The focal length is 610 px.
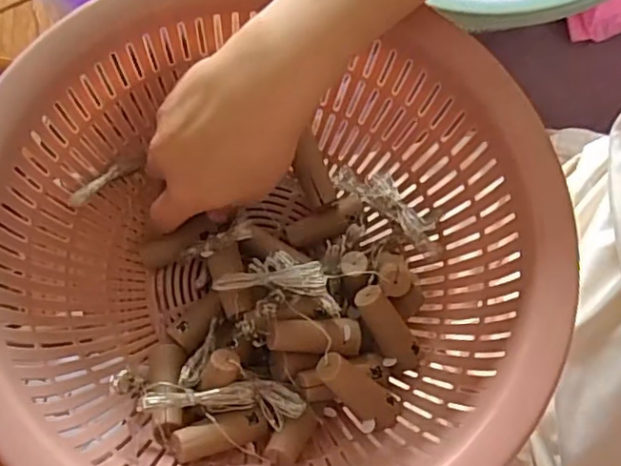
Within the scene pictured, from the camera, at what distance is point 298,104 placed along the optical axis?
10.95 inches

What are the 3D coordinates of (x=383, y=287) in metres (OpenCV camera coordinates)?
(0.037, 0.029, 0.329)

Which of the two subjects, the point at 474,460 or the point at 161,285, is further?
the point at 161,285

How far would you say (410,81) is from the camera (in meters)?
0.347

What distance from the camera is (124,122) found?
355mm

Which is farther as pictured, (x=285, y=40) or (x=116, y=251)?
(x=116, y=251)

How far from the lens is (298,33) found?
0.265m

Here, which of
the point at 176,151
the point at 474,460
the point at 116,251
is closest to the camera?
the point at 474,460

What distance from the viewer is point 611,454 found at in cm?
33.7

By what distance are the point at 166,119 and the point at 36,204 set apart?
0.086 m

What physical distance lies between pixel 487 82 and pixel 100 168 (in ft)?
0.713

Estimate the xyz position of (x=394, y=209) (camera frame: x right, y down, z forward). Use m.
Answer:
(0.048, -0.013, 0.365)

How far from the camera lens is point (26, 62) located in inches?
11.49

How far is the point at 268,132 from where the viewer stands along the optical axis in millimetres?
282

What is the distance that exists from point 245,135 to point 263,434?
161 mm

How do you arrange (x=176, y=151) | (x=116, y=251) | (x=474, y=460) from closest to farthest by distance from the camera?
(x=474, y=460) < (x=176, y=151) < (x=116, y=251)

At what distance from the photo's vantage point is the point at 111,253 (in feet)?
1.202

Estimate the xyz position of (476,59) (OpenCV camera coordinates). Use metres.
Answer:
(0.080, -0.085, 0.313)

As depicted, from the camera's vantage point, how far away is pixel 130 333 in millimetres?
358

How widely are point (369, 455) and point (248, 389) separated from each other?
70mm

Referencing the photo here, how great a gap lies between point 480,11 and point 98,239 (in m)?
0.298

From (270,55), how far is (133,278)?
0.578 ft

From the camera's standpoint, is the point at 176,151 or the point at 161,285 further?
the point at 161,285
